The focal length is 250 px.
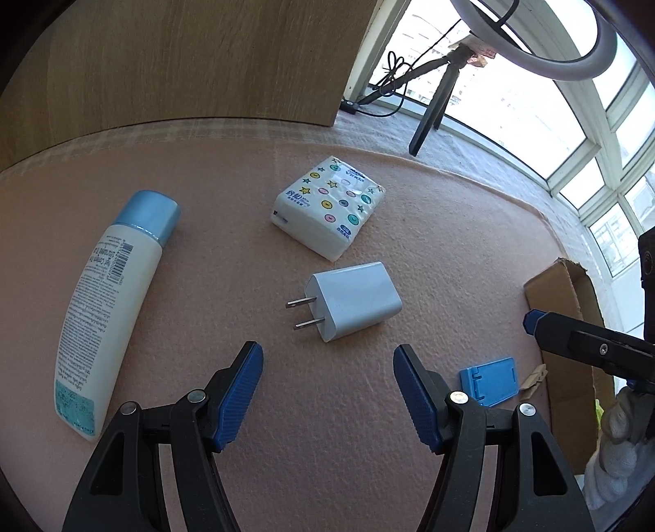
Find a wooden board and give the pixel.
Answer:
(184, 61)

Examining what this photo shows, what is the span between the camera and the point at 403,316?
165mm

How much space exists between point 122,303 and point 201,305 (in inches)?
1.82

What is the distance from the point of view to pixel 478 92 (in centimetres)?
37.2

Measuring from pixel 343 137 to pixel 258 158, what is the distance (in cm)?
11.8

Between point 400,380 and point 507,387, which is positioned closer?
point 400,380

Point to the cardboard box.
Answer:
(565,295)

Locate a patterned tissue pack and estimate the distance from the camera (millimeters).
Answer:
(330, 211), 150 millimeters

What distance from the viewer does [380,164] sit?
9.77 inches

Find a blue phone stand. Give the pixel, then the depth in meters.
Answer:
(489,381), 0.156 meters

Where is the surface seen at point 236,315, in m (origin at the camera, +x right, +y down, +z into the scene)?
(-0.051, 0.020, 0.131)

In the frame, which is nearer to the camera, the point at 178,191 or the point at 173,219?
the point at 173,219

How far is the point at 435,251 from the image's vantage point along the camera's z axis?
0.683 ft

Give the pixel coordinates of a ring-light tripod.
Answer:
(434, 107)

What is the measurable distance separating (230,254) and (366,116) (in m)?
0.31

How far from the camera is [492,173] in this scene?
15.93 inches

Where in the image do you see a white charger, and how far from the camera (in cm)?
(348, 301), 13.0 cm

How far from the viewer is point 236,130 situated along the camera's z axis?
21.1 centimetres

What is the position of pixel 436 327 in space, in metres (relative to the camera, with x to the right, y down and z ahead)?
(0.079, 0.036, 0.170)

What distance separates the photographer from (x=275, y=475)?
9.7 centimetres

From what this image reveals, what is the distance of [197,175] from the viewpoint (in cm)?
16.9

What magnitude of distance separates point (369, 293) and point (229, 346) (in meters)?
0.08

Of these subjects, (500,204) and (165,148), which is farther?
(500,204)
